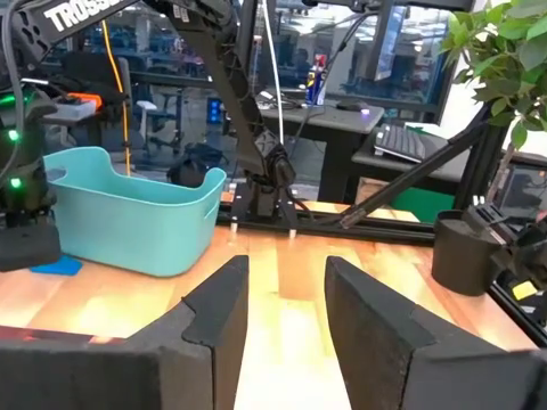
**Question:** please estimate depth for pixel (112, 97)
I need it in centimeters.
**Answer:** 206.5

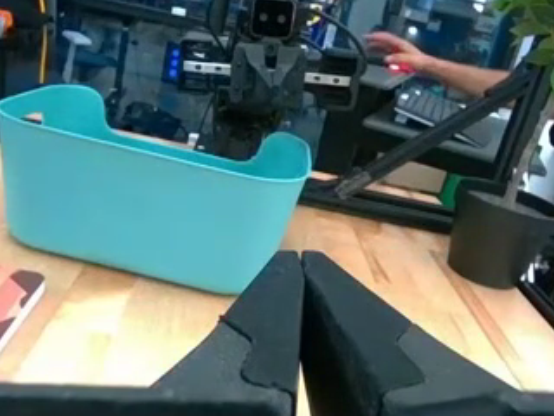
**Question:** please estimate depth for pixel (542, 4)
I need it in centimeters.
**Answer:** 57.3

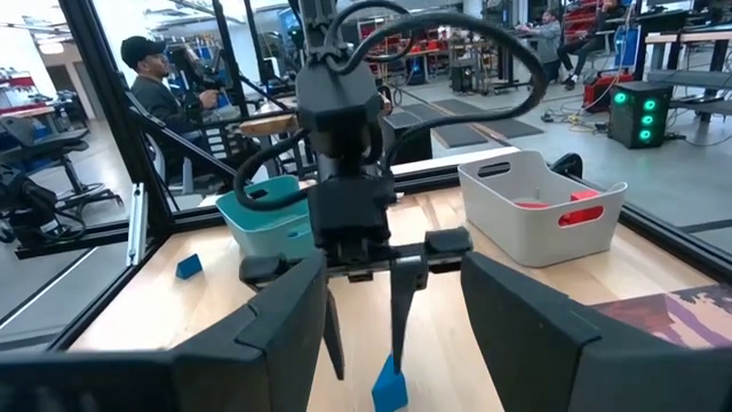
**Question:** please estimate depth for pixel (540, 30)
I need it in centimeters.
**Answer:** 494.6

